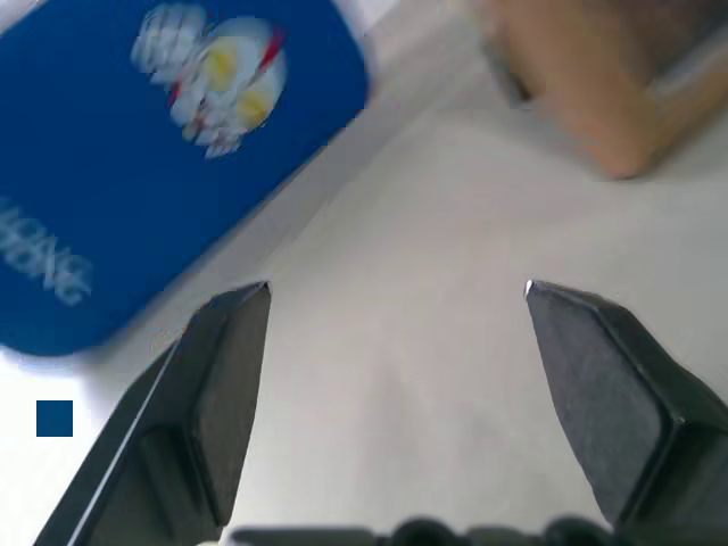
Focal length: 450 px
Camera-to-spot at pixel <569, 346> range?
about 0.086 m
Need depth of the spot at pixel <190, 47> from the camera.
about 0.281 m
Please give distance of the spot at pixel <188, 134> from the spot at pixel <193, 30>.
about 0.064 m
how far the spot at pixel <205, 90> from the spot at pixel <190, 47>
about 0.026 m
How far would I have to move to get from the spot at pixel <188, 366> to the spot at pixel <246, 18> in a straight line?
about 0.292 m
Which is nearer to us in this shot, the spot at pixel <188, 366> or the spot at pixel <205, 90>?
the spot at pixel <188, 366>
